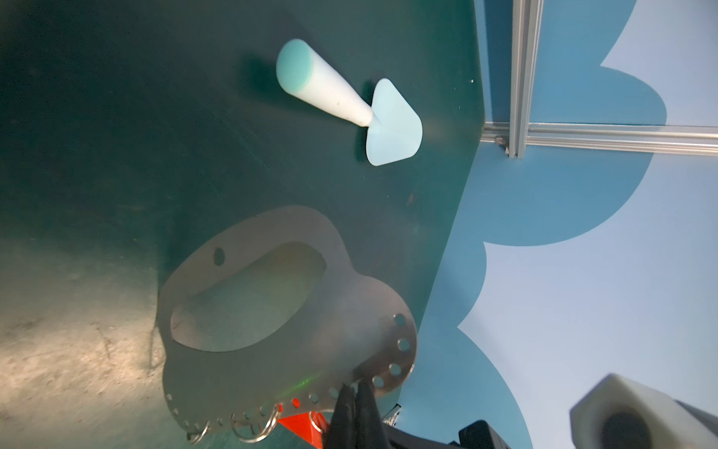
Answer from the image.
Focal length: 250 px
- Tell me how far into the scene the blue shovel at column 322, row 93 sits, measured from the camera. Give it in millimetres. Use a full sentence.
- The camera is separated from the blue shovel at column 322, row 93 by 163 millimeters.
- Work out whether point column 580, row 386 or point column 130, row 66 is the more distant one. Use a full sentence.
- Of point column 580, row 386 and point column 130, row 66, the one sitting further away is point column 580, row 386.
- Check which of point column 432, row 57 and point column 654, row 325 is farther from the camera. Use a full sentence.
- Seen from the camera, of point column 432, row 57 and point column 654, row 325 the further one is point column 654, row 325.
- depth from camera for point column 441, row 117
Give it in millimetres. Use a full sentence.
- Judging by eye, point column 441, row 117 is 409 millimeters from the camera.
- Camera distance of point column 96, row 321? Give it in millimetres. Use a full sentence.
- The z-distance from the camera to point column 96, row 321 is 115 millimeters.
